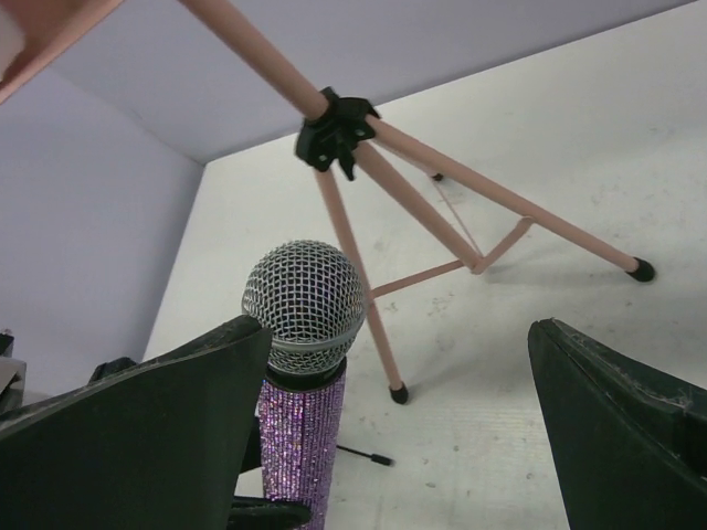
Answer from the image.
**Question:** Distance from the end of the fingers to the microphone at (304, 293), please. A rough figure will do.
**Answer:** My estimate: 0.05 m.

